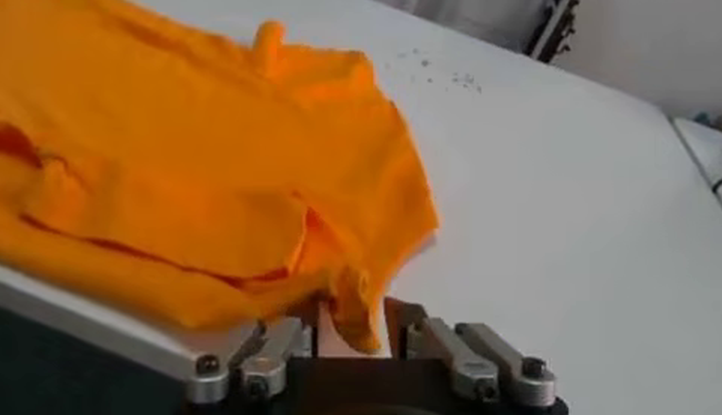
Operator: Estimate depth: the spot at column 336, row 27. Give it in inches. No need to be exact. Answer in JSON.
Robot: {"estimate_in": 23}
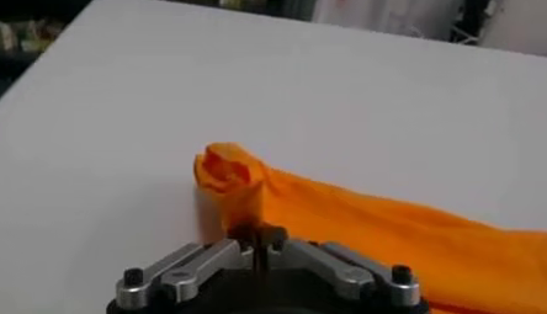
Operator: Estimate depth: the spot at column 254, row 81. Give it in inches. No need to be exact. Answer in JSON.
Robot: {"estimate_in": 17}
